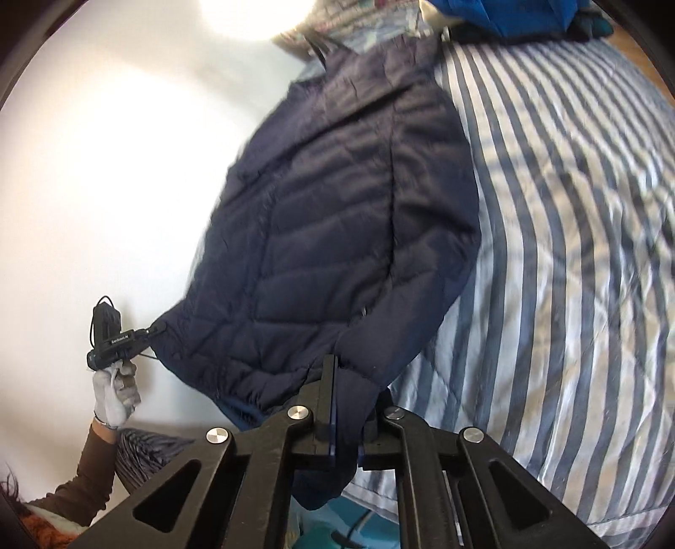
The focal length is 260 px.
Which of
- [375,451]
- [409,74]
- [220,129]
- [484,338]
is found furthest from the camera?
[220,129]

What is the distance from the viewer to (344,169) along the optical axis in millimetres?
261

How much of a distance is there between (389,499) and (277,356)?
160 mm

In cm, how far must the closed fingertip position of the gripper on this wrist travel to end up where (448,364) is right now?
7.5

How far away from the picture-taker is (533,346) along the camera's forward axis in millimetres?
119

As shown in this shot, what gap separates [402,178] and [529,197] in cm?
10.6

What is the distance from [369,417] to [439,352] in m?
0.099

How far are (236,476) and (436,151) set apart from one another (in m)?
0.242

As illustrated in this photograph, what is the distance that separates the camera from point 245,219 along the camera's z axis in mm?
398

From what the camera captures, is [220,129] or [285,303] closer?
[285,303]

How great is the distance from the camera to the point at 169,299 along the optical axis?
24.34 inches

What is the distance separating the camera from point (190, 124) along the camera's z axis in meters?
0.607

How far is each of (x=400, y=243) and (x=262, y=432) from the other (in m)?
0.152

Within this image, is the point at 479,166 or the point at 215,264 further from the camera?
the point at 215,264

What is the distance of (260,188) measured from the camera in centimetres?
40.2

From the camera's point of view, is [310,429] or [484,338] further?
[484,338]

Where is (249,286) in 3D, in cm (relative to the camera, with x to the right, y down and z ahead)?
(-11.7, -0.4, 32.4)

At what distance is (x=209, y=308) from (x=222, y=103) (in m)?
0.790

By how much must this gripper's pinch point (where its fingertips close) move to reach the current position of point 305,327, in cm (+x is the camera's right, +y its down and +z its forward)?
(-3.1, -0.4, 9.7)

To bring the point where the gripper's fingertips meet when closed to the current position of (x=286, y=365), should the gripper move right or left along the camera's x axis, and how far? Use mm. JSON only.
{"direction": "left", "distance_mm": 49}

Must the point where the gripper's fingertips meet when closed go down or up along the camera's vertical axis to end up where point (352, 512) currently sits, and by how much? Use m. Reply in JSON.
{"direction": "down", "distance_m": 0.359}

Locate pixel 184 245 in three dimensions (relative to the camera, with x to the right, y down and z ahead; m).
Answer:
(-0.452, -0.130, 0.647)

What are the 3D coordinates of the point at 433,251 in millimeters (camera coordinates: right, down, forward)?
(60, -25, 156)

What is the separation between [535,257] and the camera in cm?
13.1

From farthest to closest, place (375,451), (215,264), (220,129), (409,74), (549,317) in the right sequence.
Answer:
(220,129), (215,264), (409,74), (549,317), (375,451)

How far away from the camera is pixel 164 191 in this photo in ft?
1.923

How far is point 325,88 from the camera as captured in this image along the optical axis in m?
0.400
